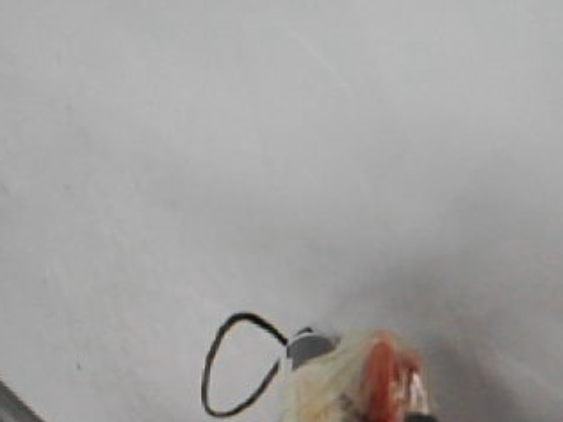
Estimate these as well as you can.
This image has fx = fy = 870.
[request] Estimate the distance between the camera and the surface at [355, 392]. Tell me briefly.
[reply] Maybe 14.0 cm.
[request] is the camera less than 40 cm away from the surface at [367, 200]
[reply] yep
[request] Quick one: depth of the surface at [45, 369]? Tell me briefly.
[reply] That's 31.0 cm.
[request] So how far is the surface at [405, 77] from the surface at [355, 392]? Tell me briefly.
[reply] Estimated: 8.5 cm.
